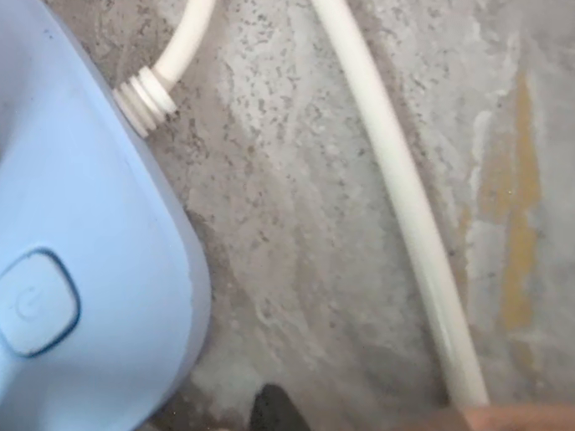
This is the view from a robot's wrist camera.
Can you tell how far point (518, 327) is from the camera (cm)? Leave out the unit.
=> 13.0
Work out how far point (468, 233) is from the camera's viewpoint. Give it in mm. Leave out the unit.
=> 131
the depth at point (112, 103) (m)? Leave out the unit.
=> 0.104
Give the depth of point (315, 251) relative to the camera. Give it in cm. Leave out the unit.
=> 13.0
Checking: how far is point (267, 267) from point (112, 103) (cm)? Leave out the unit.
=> 4.8
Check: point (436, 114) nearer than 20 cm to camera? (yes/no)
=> Yes
